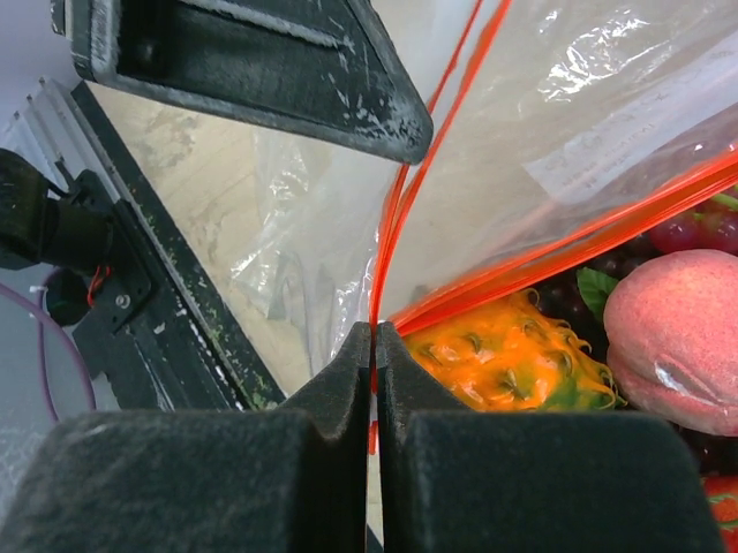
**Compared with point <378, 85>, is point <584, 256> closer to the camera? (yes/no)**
no

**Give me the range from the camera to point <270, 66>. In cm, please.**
11.3 cm

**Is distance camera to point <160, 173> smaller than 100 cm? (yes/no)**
yes

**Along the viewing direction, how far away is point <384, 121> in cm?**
11.8 cm

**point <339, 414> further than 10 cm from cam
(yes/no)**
no

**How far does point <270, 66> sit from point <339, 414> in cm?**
8.7 cm

